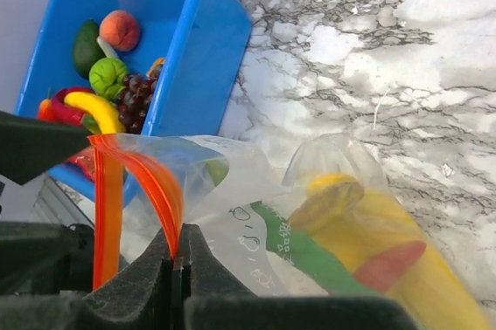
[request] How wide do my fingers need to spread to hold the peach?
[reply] around 2.5 inches
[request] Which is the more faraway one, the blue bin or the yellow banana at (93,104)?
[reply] the yellow banana
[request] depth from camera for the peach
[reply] around 23.9 inches
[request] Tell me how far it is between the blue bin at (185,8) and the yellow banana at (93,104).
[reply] around 9.3 inches
